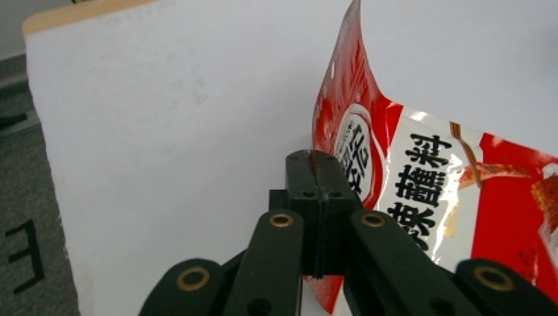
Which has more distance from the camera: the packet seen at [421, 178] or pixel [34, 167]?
Pixel [34, 167].

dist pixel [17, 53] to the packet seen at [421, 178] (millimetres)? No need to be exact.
1529 millimeters.

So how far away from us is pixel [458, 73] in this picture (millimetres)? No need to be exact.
274 millimeters.

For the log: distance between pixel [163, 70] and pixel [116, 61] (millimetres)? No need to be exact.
52 millimeters.

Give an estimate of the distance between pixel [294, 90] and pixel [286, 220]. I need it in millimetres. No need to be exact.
197 millimeters.

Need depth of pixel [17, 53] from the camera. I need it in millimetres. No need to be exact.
1115 millimeters.

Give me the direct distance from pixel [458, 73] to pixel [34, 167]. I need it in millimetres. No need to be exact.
1161 millimeters.

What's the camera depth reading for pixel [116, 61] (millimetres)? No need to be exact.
278 millimeters.

